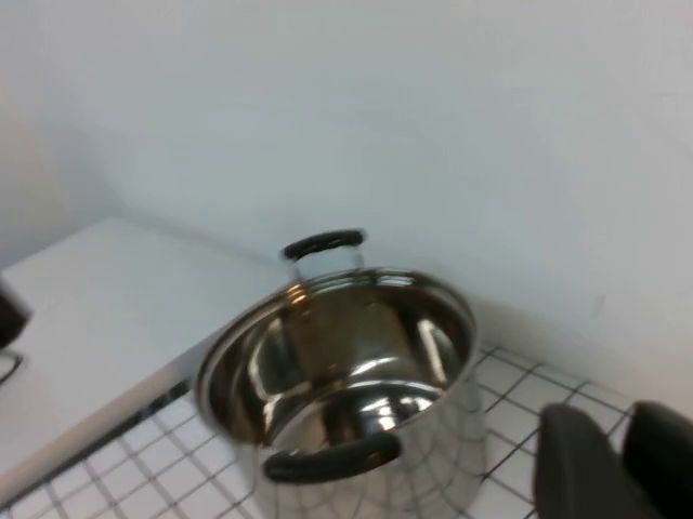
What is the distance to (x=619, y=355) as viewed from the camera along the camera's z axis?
56.4cm

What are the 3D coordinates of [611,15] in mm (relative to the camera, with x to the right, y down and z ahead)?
(170, -165, 422)

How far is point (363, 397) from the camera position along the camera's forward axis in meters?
0.633

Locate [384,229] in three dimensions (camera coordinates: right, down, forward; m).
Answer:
(0.044, -0.048, 0.717)

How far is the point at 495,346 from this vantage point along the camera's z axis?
678 millimetres

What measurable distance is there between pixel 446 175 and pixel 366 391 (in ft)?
0.722

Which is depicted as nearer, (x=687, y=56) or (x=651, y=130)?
(x=687, y=56)

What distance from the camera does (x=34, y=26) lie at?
114.2 centimetres

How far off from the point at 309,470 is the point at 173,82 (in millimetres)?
661

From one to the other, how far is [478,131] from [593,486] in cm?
49.5

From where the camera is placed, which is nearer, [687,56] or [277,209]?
[687,56]

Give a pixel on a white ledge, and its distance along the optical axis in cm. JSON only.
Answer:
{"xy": [97, 313], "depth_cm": 95.1}

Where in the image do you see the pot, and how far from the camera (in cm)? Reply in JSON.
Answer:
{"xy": [348, 358], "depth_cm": 64.1}

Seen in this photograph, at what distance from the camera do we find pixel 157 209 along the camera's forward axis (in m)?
1.176

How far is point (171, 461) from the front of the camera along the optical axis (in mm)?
645

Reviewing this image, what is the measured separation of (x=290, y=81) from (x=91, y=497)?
0.462 m

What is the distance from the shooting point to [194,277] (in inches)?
38.17

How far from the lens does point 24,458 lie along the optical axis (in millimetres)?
708

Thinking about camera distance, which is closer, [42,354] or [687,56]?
[687,56]
